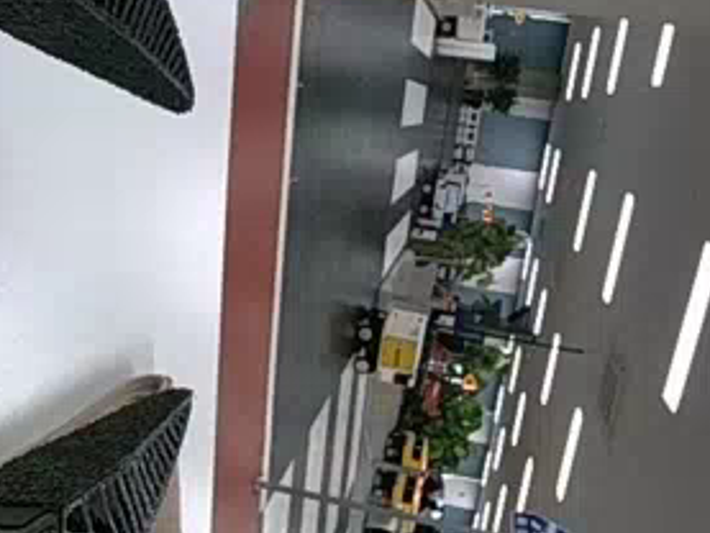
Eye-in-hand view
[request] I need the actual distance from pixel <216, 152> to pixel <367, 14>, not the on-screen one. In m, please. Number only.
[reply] 4.15
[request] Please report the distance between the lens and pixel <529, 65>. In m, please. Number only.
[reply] 13.07
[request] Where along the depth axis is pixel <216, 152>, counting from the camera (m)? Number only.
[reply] 0.49
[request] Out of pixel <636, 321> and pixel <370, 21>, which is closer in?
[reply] pixel <370, 21>
